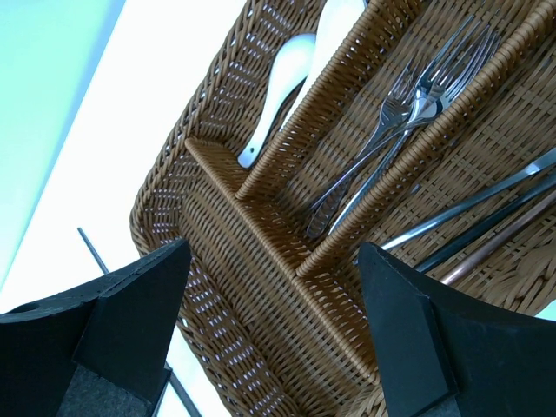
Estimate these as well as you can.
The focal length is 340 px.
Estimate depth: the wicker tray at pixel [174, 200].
I'd say 37.7 cm.

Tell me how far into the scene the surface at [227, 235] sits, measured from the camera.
It's about 35.7 cm away.

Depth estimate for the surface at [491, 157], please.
Around 23.1 cm.

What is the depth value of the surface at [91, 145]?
Around 53.2 cm.

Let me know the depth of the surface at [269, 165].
Looks like 27.9 cm.

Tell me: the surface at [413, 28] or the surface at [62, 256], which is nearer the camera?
The surface at [413, 28] is in front.

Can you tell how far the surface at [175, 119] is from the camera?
About 42.1 cm from the camera.

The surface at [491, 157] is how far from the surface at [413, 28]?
11.5 cm

